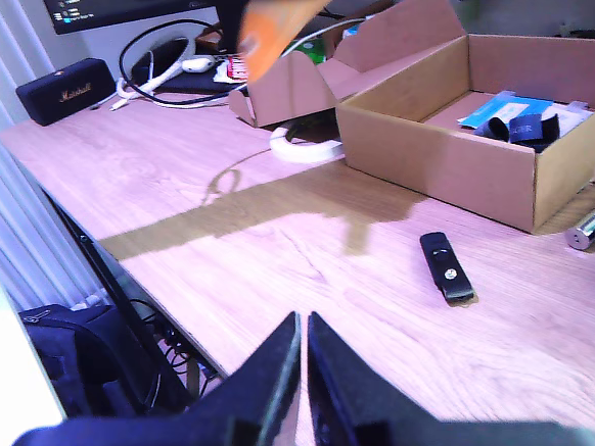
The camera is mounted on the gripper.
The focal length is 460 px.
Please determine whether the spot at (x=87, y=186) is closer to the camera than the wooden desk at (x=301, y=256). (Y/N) N
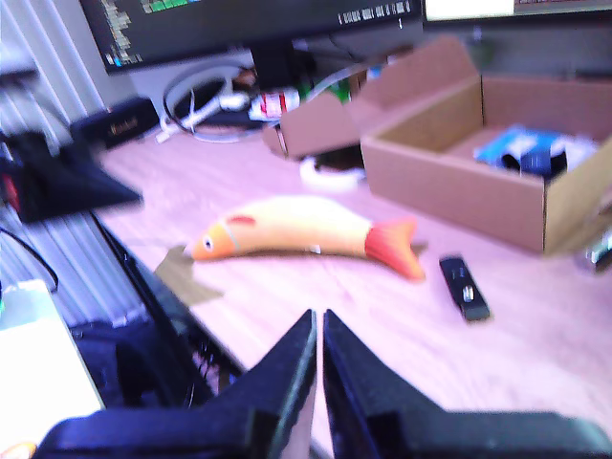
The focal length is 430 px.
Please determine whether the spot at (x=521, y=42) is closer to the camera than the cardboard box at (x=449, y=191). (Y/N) N
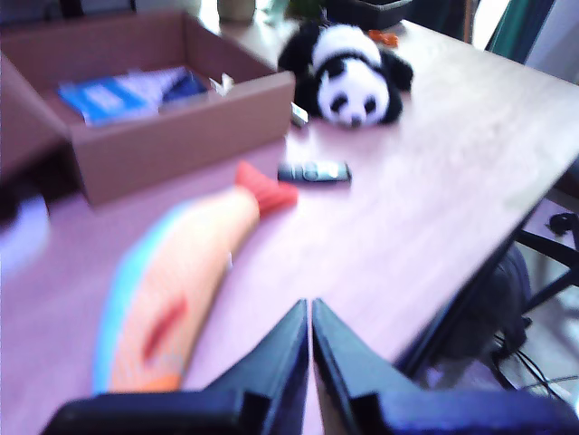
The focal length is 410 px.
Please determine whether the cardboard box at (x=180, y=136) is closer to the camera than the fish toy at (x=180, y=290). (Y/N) N
